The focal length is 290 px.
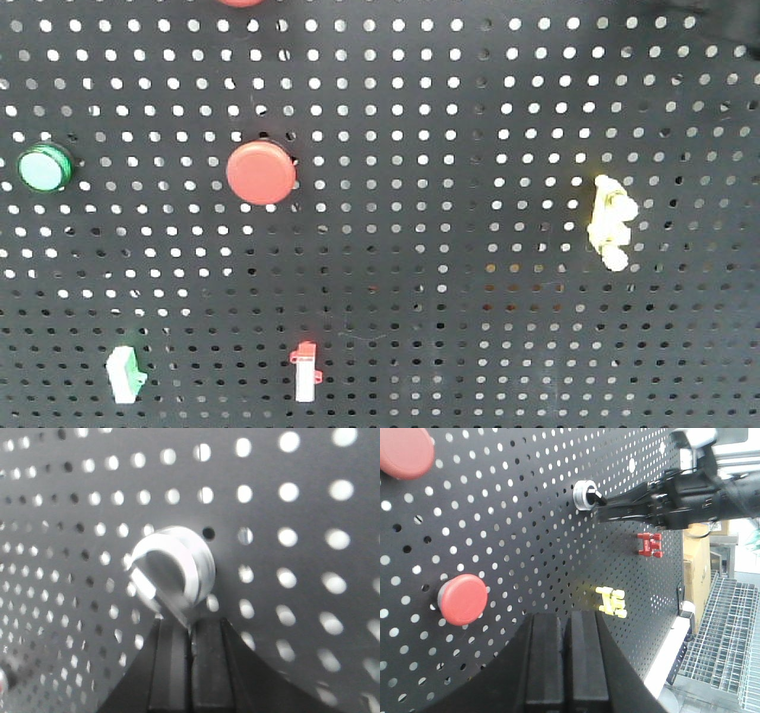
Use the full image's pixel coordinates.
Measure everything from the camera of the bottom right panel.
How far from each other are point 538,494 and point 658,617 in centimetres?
48.8

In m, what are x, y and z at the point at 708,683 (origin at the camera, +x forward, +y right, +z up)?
(1.368, 0.672, -0.578)

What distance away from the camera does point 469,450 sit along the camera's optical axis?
0.777 ft

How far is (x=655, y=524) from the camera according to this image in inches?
13.90

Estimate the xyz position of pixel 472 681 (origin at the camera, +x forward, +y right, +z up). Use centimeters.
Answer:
(6.9, -2.1, -2.9)

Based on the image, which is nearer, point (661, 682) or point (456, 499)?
point (456, 499)

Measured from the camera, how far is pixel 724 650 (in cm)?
151.3

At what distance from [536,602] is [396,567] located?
15.5 cm

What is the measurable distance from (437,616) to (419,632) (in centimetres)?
1.7

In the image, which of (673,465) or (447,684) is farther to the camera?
(673,465)

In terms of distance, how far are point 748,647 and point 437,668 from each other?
5.597 feet

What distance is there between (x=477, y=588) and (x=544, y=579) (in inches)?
3.98

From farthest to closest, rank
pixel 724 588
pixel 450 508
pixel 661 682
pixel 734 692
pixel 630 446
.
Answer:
pixel 724 588 → pixel 734 692 → pixel 661 682 → pixel 630 446 → pixel 450 508

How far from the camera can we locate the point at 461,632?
0.819ft

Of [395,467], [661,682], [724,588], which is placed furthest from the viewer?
[724,588]

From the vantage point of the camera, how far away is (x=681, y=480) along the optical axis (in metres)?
0.32

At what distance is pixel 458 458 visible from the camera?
0.23 metres

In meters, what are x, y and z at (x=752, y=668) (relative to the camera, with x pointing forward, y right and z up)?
(1.416, 0.907, -0.532)

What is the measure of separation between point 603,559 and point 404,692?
0.30 metres

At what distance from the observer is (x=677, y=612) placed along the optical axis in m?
0.81

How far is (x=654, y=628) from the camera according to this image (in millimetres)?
664

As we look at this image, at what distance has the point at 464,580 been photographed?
229 millimetres

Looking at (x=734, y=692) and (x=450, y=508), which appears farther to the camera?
(x=734, y=692)
